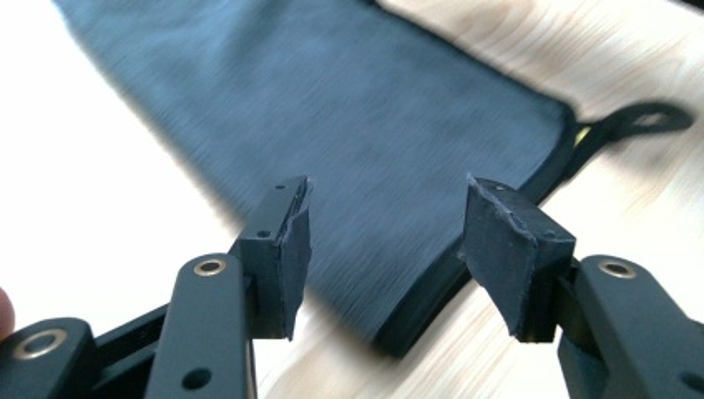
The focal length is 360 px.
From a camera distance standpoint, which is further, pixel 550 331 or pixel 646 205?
pixel 646 205

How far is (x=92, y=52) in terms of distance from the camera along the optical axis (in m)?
0.216

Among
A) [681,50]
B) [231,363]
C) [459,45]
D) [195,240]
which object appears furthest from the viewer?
[681,50]

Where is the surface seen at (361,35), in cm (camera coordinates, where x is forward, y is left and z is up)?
(25.0, -0.6, 11.4)

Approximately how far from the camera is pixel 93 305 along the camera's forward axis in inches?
5.31

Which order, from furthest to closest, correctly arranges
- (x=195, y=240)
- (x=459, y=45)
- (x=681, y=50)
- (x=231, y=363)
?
(x=681, y=50) > (x=459, y=45) > (x=195, y=240) > (x=231, y=363)

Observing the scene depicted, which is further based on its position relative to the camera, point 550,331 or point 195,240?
point 195,240

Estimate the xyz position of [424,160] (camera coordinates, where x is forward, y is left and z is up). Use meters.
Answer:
(0.192, -0.038, 0.021)

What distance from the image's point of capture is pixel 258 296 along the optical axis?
7.5 centimetres

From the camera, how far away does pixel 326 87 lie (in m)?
0.218

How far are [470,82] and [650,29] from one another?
7.81 inches

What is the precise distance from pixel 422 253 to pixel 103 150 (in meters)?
0.161

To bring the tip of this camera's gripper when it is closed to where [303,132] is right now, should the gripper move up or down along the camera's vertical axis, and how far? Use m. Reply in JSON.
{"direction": "up", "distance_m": 0.038}

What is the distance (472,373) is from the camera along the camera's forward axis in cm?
13.3

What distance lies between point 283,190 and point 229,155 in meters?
0.096

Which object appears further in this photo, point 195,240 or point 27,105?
point 27,105

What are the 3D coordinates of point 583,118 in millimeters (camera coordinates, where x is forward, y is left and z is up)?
(224, -145, 51)

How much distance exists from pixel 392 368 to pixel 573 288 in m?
0.082

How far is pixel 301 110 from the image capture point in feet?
0.668

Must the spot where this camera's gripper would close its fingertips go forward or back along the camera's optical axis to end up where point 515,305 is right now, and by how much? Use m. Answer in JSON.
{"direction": "back", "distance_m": 0.034}

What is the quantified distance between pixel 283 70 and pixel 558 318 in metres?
0.199

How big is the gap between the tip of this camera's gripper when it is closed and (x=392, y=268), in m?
0.049

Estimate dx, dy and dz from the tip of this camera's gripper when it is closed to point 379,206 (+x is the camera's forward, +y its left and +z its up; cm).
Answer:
(5.9, -0.3, -0.1)

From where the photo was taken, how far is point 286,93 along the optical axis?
209mm

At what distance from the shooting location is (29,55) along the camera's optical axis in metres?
0.210

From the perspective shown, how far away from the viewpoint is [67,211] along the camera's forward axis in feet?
0.511
